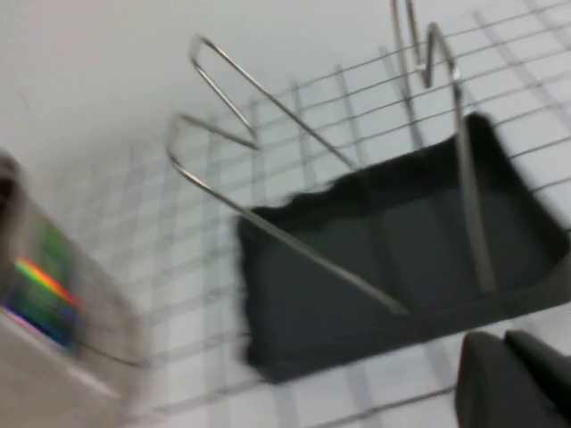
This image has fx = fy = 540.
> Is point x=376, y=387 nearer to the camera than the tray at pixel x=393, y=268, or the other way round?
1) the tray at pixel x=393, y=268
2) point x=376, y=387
2)
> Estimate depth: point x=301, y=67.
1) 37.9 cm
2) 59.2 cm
2)
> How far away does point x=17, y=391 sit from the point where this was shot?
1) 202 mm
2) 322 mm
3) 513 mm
2)
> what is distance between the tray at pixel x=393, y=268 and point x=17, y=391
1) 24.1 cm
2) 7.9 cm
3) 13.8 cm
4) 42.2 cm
1)
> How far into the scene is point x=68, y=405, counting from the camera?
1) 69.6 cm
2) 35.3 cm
2)
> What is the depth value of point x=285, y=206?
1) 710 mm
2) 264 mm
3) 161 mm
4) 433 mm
4)
